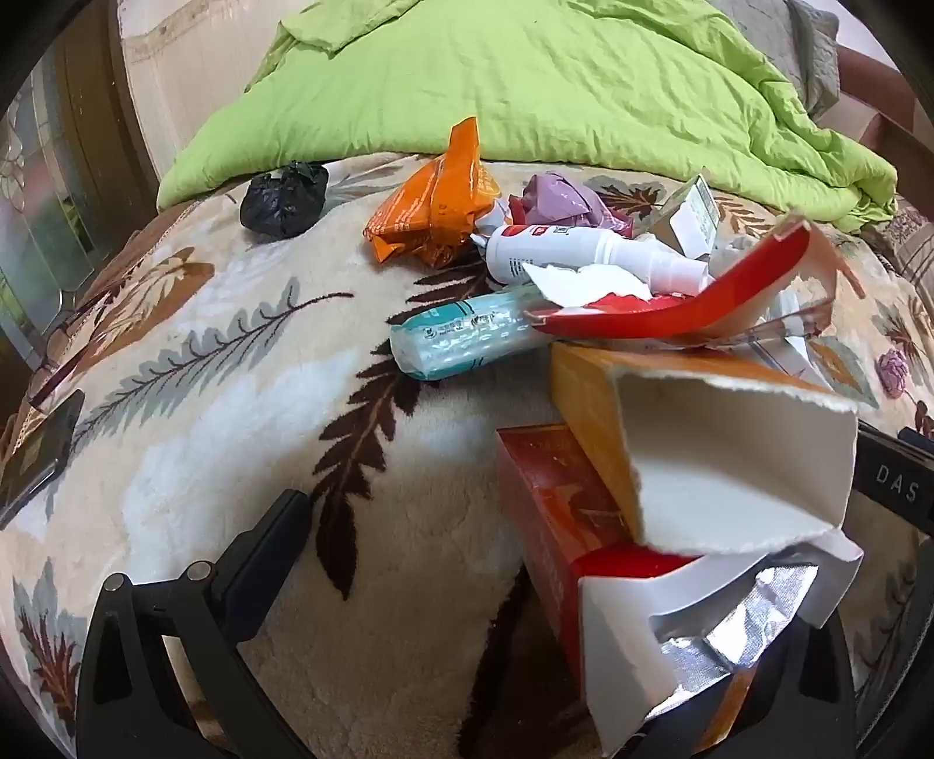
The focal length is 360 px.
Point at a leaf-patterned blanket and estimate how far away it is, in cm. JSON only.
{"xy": [193, 408], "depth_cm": 13.7}
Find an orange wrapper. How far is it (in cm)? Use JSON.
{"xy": [435, 211], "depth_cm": 14.8}
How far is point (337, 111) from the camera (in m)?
0.311
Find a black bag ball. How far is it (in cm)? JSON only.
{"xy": [285, 199], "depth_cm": 21.8}
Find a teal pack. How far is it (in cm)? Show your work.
Location: (467, 336)
Edge pixels: (394, 357), (526, 314)
Apparent size = √((526 − 394)² + (357 − 314)²) = 139 px
Actual size ≈ 4.3 cm
Depth = focal length × actual size / apparent size = 360 × 4.3 / 139 = 11.1 cm
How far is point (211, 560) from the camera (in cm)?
9.1
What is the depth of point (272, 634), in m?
0.077
